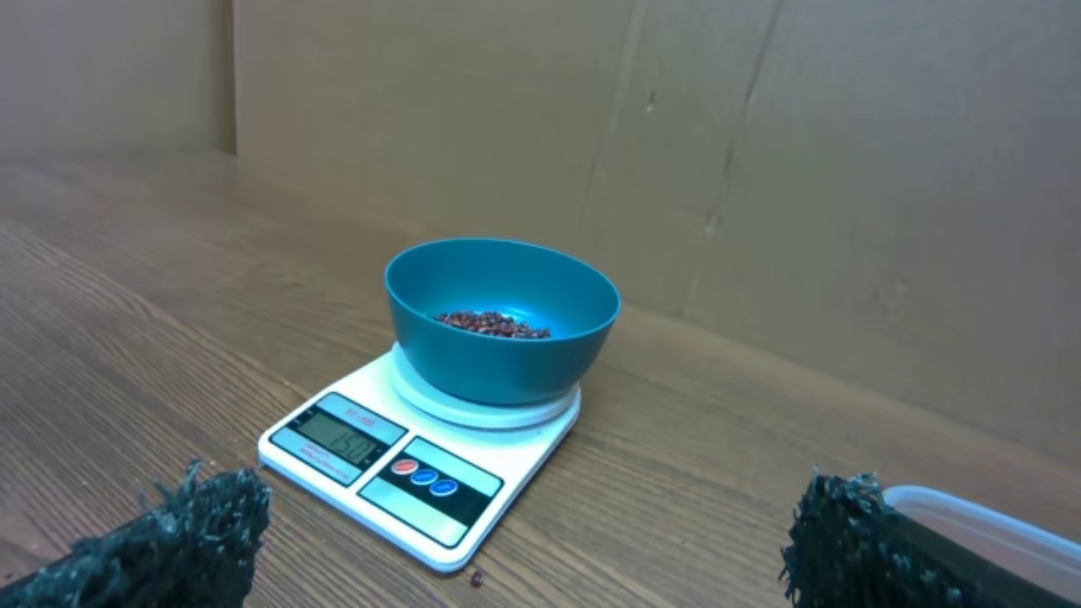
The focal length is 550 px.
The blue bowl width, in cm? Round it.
14 centimetres
